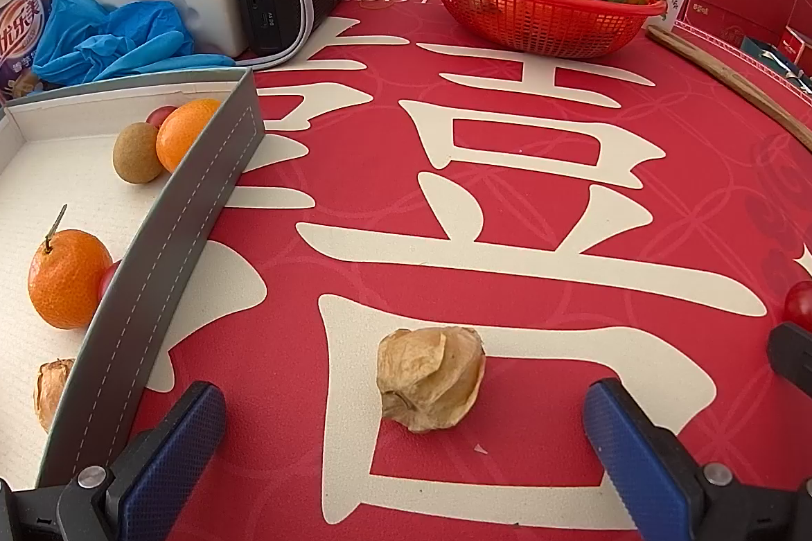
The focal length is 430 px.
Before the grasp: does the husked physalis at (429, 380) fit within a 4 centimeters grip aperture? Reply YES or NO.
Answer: YES
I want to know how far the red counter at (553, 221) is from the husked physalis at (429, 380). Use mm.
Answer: approximately 89 millimeters
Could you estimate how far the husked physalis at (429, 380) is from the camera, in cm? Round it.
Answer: approximately 9 centimeters
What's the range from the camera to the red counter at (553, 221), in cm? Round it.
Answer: approximately 15 centimeters
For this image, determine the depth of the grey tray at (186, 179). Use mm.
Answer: approximately 129 millimeters
